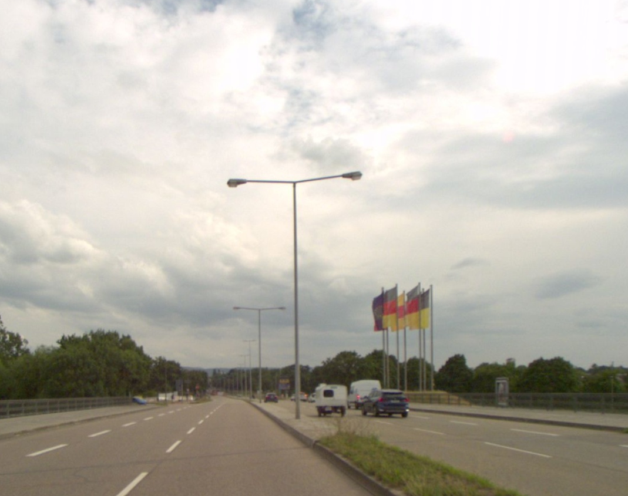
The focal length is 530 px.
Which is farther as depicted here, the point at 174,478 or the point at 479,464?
the point at 479,464

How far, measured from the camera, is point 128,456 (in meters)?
12.2

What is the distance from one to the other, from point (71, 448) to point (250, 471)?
288 inches

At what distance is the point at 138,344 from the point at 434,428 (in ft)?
162

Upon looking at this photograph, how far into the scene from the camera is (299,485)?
339 inches

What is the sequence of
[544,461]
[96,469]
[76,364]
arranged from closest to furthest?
[96,469] < [544,461] < [76,364]

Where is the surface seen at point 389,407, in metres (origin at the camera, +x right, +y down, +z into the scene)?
(3.83, 8.22, 28.01)

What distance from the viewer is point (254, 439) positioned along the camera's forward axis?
1674cm

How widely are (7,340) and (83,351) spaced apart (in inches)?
907

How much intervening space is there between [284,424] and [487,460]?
9964 mm

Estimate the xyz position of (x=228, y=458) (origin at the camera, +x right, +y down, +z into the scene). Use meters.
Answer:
(-2.04, 4.93, 12.01)

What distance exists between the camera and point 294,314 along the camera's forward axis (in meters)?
22.7

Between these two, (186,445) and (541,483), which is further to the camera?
(186,445)

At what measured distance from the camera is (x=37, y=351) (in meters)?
59.3

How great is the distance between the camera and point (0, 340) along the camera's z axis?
228 feet

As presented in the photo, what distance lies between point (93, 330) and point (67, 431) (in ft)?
157

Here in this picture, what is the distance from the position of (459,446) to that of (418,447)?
1361mm

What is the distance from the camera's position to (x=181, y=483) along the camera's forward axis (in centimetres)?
862

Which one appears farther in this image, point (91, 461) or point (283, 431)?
point (283, 431)

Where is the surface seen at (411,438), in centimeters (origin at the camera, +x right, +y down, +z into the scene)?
(317, 618, 1753)

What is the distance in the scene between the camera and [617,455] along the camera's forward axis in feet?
47.4

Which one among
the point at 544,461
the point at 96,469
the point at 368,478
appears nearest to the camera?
the point at 368,478

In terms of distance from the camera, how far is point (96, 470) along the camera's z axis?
33.3ft
